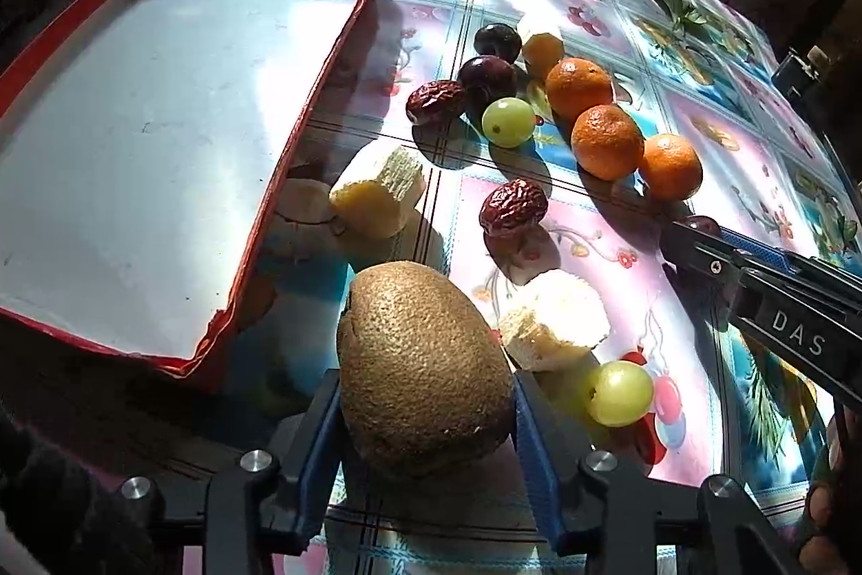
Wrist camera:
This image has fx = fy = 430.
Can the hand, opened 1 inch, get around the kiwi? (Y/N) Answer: N
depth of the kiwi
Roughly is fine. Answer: ~4 inches
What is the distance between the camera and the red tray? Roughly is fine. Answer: ~5 inches
